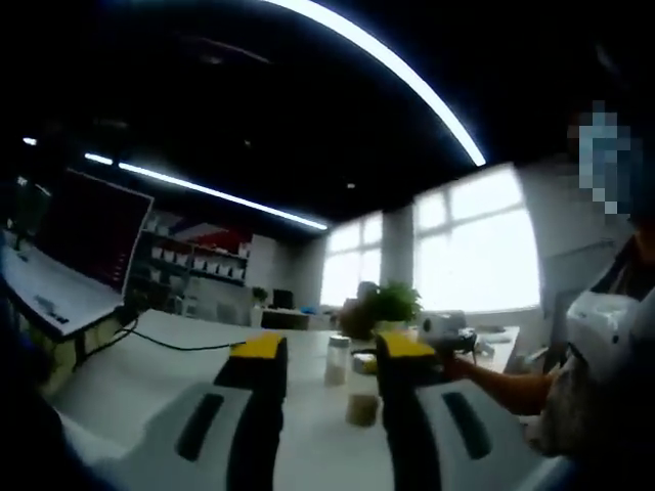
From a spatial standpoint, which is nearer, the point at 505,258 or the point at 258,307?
the point at 505,258

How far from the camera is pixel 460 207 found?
2.502m

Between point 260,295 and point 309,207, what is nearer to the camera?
point 260,295

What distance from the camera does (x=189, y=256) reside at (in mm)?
4275

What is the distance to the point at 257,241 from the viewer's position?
5.478 metres

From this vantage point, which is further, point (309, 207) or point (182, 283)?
point (309, 207)

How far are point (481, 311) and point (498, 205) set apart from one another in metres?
1.294

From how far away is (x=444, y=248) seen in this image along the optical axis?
8.500ft

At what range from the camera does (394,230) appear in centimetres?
344.6

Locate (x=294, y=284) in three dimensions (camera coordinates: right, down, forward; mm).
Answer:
(-1047, 1144, 5669)

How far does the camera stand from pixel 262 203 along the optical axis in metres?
4.083

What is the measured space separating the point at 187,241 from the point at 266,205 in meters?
2.359

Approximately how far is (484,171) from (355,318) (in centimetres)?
255.4

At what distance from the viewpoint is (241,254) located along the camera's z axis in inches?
201.17

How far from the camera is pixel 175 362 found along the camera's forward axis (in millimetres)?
337

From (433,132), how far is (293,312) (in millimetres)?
3281

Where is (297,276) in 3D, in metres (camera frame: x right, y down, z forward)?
(-0.975, 0.932, 5.773)

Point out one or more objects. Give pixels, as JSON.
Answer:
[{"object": "person", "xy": [603, 348]}, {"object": "black cable", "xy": [176, 348]}]
